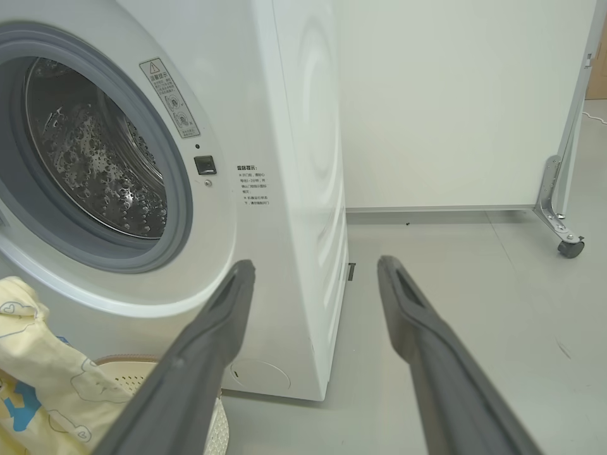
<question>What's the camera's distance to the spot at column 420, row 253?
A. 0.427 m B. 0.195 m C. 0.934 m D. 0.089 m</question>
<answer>C</answer>
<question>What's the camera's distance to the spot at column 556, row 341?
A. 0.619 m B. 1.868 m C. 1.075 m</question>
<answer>A</answer>
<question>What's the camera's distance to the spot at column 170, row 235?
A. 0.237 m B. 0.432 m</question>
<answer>B</answer>
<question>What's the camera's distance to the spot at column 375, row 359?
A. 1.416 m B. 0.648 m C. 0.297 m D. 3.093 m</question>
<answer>B</answer>
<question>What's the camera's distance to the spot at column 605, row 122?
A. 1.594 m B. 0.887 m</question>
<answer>A</answer>
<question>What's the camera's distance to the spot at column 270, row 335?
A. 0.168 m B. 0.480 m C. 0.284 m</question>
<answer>B</answer>
